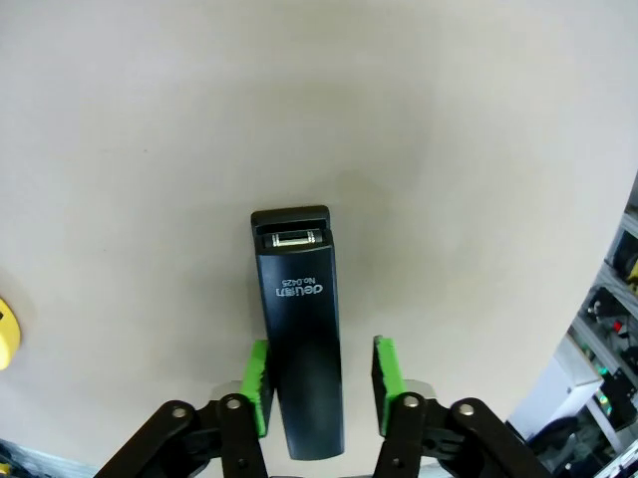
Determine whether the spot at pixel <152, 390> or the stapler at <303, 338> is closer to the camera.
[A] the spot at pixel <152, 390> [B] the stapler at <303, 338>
[B]
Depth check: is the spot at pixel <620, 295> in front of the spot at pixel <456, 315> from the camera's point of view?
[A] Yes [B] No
[B]
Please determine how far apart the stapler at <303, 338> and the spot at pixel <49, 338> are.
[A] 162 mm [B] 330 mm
[A]
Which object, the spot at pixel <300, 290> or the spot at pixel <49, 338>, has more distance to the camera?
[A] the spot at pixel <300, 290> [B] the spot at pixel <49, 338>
[B]
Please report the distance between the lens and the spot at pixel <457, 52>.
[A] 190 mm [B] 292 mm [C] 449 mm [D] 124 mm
[D]
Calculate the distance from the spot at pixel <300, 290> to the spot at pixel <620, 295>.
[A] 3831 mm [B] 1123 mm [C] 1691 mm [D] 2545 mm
[C]
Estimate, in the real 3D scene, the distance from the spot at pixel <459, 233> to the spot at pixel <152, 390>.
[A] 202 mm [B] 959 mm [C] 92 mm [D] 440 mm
[A]
